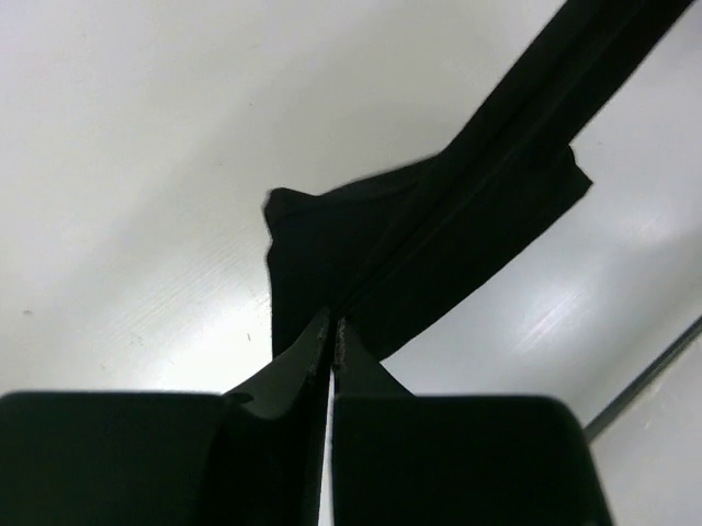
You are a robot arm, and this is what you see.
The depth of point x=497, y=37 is 429 mm.
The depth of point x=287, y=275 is 392 mm.
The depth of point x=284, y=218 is 398 mm.
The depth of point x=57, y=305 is 380 mm.
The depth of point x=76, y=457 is 31 mm.
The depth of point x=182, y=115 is 401 mm.
